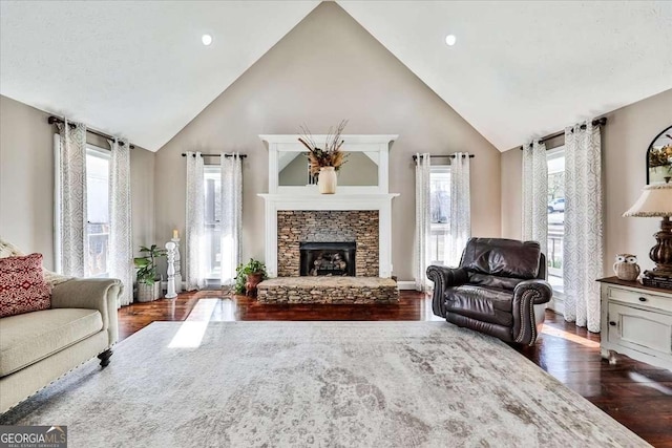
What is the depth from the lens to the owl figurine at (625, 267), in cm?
254.1
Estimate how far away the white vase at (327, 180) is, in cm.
416.0
